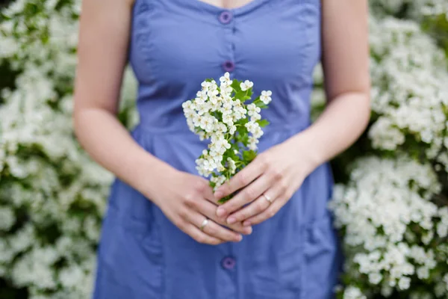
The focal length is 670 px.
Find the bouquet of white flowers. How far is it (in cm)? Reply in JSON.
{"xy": [225, 126], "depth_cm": 94.3}
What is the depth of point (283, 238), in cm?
119.6
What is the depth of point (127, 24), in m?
1.168
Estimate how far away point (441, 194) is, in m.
1.368
